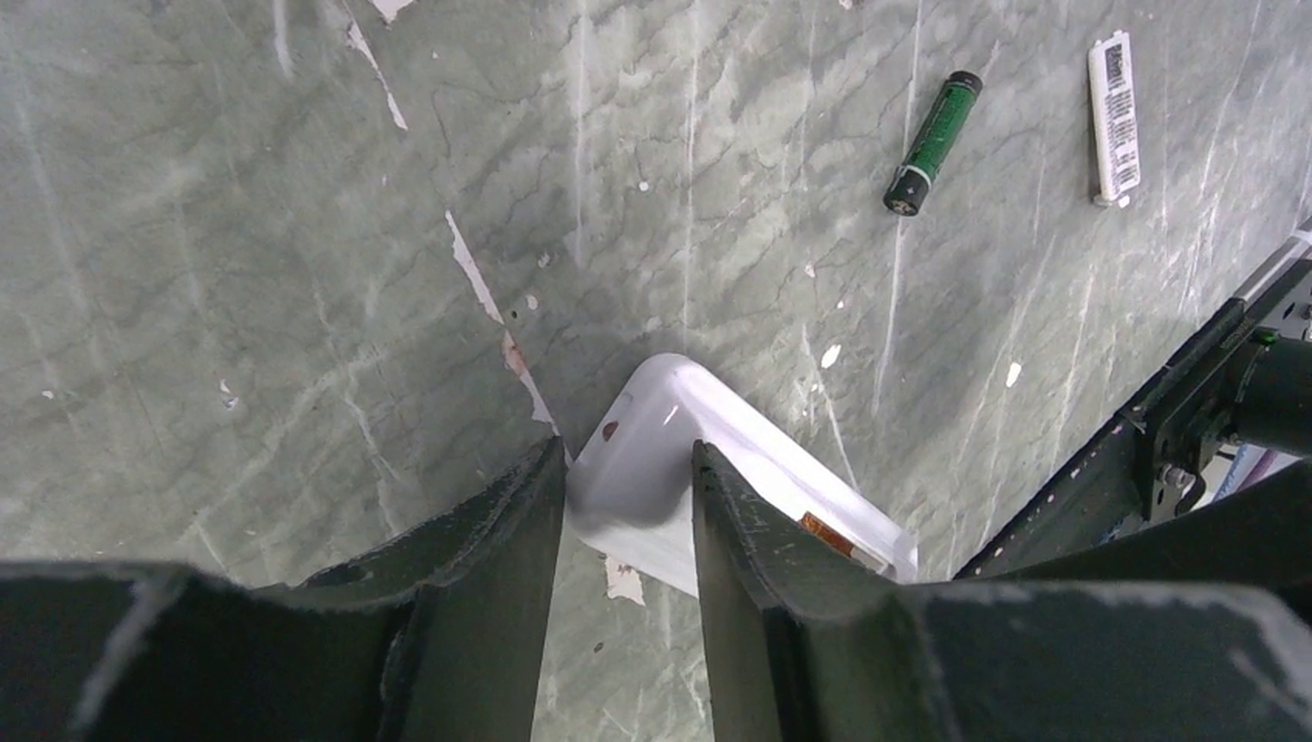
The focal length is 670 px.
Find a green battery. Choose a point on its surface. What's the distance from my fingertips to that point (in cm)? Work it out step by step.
Where the fingertips would meet: at (626, 453), depth ≈ 14.9 cm
Green battery: at (918, 173), depth ≈ 18.6 cm
Forward = object depth - fingertip depth = 18.6 - 14.9 = 3.7 cm
Right of the fingertips ≈ 8.0 cm
Down from the fingertips ≈ -7.4 cm
Distance = sqrt(forward^2 + right^2 + down^2) = sqrt(3.7^2 + 8.0^2 + (-7.4)^2) = 11.5 cm
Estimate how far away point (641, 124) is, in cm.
14.6
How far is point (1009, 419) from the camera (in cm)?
26.7
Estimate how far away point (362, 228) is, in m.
0.121
